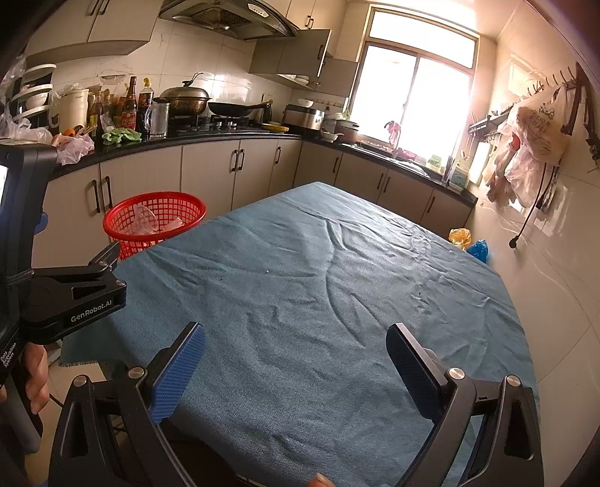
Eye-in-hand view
**Looking at this photo, is pixel (255, 317) farther from the camera than the basket near (156, 221)? (yes/no)**
No.

**How much distance separates the camera from the table near (319, 270)? Tell me briefly.**
The depth at the table near (319, 270) is 33.9 cm.

**How much extra distance from the camera does pixel (387, 153) have compared with the blue cloth near (263, 300)? Use a full sentence.**
In this image, pixel (387, 153) is behind the blue cloth near (263, 300) by roughly 154.4 cm.

**Could you work out the distance between pixel (382, 194) and the table near (319, 270)? Use a full sentence.**
A straight line from pixel (382, 194) to the table near (319, 270) would be 148.9 cm long.

**Find the real distance, not the image one, between the basket near (156, 221) and the blue cloth near (263, 300). Use a full sentence.**
Going straight from the basket near (156, 221) to the blue cloth near (263, 300) covers 29.7 cm.

